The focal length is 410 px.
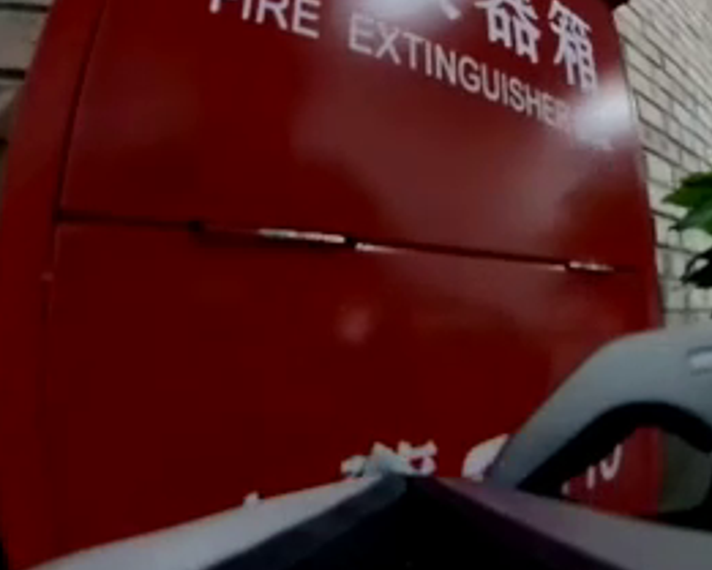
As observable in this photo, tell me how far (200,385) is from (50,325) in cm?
4.5

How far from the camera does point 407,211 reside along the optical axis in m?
0.151

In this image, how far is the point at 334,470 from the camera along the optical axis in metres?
0.132

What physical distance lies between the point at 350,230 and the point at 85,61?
10.1cm

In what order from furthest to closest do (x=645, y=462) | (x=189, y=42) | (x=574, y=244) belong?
(x=645, y=462) → (x=574, y=244) → (x=189, y=42)

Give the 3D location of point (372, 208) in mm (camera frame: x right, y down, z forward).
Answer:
(6, -27, 144)

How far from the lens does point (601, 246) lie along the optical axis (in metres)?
0.208

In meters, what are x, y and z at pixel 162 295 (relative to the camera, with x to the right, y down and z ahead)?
(-0.055, 0.003, 0.113)

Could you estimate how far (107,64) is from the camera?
10.7cm

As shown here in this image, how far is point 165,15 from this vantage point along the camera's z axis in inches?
4.53

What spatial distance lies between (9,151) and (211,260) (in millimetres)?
67

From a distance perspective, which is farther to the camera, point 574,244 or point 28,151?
point 574,244

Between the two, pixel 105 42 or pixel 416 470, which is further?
pixel 416 470

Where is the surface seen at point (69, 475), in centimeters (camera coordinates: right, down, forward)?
(-8.0, 5.3, 9.7)

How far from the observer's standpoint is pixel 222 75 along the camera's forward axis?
123 mm

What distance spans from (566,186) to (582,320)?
71mm

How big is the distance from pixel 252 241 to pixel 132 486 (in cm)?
8.1

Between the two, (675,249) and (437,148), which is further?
(675,249)

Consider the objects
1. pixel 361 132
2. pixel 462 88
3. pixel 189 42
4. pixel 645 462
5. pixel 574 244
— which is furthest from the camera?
pixel 645 462

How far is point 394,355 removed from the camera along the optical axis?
145 millimetres

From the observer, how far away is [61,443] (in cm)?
9.7

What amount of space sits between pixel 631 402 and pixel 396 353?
7.9 centimetres

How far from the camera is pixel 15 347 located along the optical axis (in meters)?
0.094
